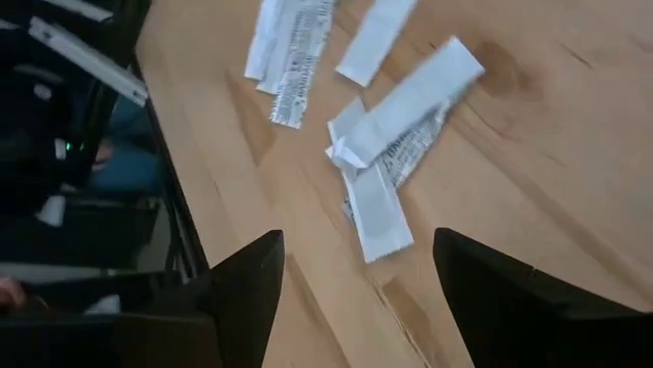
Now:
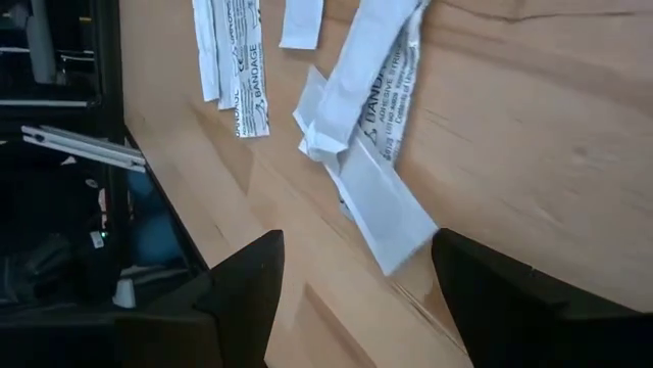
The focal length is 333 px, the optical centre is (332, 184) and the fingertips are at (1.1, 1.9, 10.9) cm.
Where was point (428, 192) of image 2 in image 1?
[413, 218]
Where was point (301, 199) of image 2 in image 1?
[309, 188]
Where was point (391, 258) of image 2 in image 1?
[375, 252]
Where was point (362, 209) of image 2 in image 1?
[363, 213]
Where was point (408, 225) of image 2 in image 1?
[394, 234]
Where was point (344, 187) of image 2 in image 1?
[353, 193]
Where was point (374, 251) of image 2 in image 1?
[363, 245]
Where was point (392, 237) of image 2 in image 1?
[380, 238]
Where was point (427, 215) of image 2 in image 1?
[409, 232]
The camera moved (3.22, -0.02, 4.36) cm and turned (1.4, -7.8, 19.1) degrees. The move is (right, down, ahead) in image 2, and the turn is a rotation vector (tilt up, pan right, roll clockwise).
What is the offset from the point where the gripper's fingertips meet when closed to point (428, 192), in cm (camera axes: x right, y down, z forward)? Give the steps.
Same point in image 1: (413, 218)
Lens distortion: small
Corrected for the turn = (413, 218) rotated by (-1.4, 7.8, -19.1) degrees = (471, 190)
Shift in x = 471 - 428 = 43 px
Pixels from centre = 471 - 332 = 139 px
Depth = (focal length × move right - pixels from centre × move ahead) / shift = (333 × 3.22 - 139 × 4.36) / 43 = (1072.26 - 606.04) / 43 = 466.22 / 43 = 10.8 cm
Right of the camera = (x - centre x) × depth / focal length = (428 - 332) × 10.8 / 333 = 3.1 cm
Down from the camera = (y - centre y) × depth / focal length = (192 - 184) × 10.8 / 333 = 0.3 cm
Offset = (right, down, depth) - fingertips = (3.1, 0.3, 10.8) - (1.1, 1.9, 10.9) = (2.0, -1.6, -0.1) cm
Would the fingertips close on that exact spot? maybe
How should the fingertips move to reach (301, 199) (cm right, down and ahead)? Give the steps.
Same point in image 1: (309, 188)
Lens distortion: small
Corrected for the turn = (309, 188) rotated by (-1.4, 7.8, -19.1) degrees = (357, 196)
Shift in x = 357 - 301 = 56 px
Pixels from centre = 357 - 332 = 25 px
Depth = (focal length × move right - pixels from centre × move ahead) / shift = (333 × 3.22 - 25 × 4.36) / 56 = (1072.26 - 109) / 56 = 963.26 / 56 = 17.2 cm
Right of the camera = (x - centre x) × depth / focal length = (301 - 332) × 17.2 / 333 = -1.6 cm
Down from the camera = (y - centre y) × depth / focal length = (199 - 184) × 17.2 / 333 = 0.8 cm
Offset = (right, down, depth) - fingertips = (-1.6, 0.8, 17.2) - (1.1, 1.9, 10.9) = (-2.7, -1.1, 6.3) cm
Would the fingertips close on that exact spot? no
